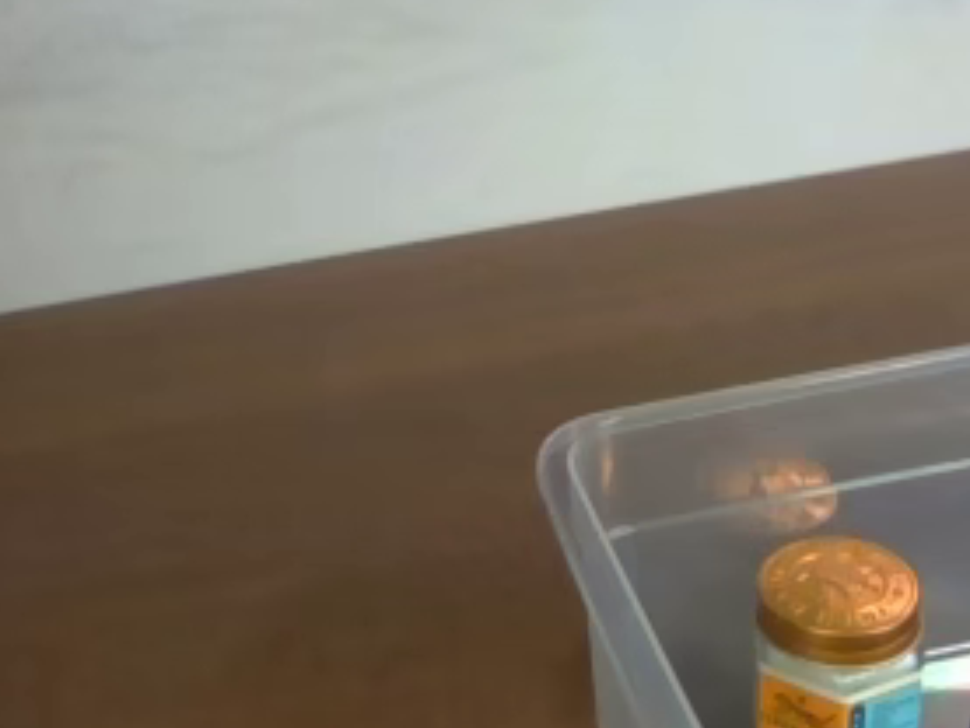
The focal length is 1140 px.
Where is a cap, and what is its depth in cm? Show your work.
Pixel: (838, 586)
Edges: (761, 600), (919, 600)
Size in pixels = 919 − 761 = 158 px
Physical size ≈ 3.7 cm
Depth = focal length × physical size ÷ size in pixels = 1140 × 3.7 ÷ 158 = 26.7 cm
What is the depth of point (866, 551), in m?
0.29
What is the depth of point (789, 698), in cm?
28.4
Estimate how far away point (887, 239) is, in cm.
58.1
